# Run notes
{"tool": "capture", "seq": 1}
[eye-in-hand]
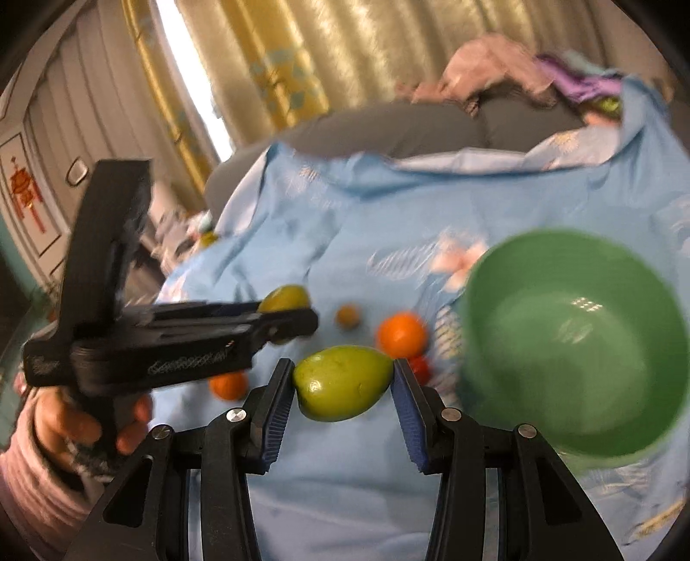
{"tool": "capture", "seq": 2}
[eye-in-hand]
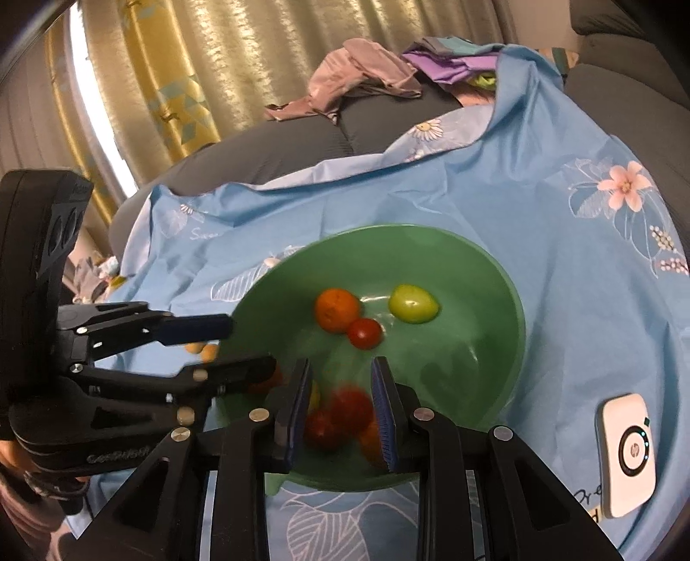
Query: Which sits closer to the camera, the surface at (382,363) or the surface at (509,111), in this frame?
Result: surface at (382,363)
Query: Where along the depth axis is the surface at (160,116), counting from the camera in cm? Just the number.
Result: 67.5
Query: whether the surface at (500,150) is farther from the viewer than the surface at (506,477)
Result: yes
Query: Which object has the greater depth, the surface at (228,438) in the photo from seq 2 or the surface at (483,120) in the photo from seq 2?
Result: surface at (483,120) in the photo from seq 2
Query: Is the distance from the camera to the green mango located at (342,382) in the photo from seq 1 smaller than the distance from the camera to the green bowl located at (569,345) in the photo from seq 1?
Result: yes
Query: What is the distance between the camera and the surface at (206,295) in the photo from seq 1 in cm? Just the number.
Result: 41.6
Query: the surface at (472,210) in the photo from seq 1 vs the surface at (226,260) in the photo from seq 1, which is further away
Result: surface at (226,260) in the photo from seq 1
